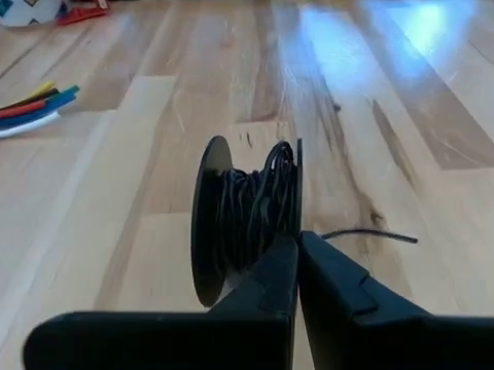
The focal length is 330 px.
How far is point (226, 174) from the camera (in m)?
0.14
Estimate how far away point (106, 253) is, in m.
0.17
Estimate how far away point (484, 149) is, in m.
0.21
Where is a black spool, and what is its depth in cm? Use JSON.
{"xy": [209, 222], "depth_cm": 12.4}
